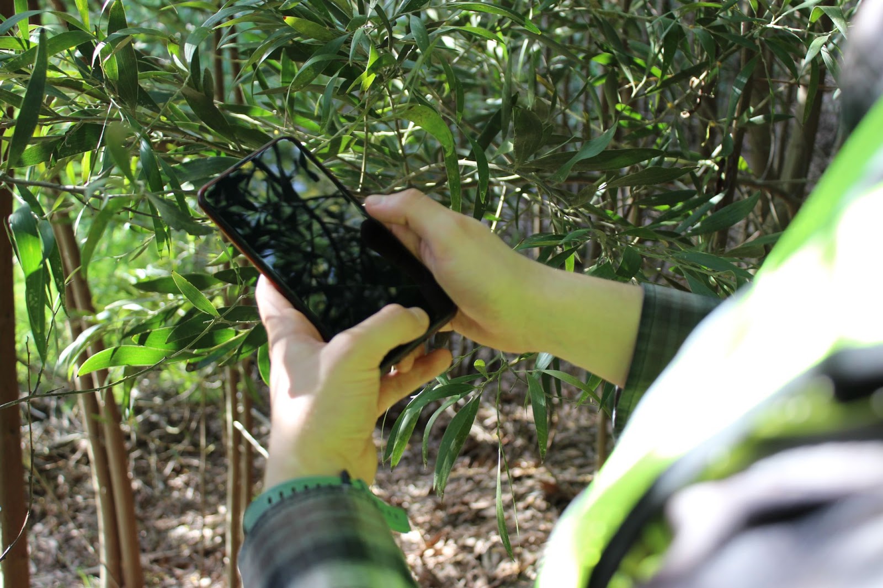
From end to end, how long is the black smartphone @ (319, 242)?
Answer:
16.0 cm.
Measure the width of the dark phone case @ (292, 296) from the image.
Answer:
7.2 cm.
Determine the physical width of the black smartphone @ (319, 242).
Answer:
7.3 cm.
